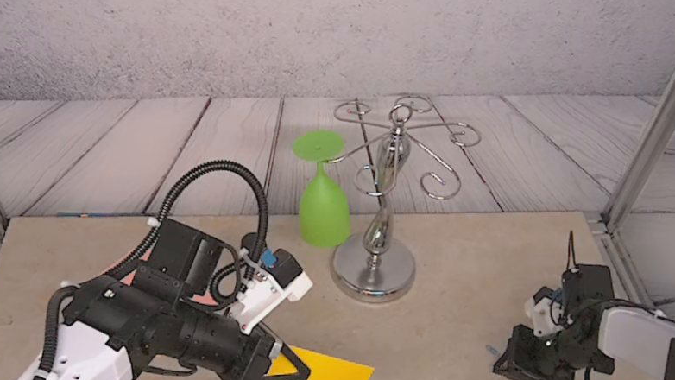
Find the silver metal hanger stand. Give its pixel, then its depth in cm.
(410, 123), 92.5 cm
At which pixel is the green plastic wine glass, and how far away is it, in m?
(324, 222), 1.016 m
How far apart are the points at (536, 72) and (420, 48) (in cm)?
19.7
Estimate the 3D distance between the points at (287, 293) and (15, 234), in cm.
75.5
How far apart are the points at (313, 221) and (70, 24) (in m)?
0.473
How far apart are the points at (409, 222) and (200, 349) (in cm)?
71.7
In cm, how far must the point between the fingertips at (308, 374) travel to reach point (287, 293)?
10.7
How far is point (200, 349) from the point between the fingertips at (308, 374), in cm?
14.5
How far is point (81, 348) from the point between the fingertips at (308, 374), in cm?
28.3
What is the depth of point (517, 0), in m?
0.955
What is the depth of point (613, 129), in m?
1.133
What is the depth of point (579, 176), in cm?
121.0
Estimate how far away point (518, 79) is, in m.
1.054
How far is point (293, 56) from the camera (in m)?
1.030
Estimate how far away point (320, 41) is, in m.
1.012
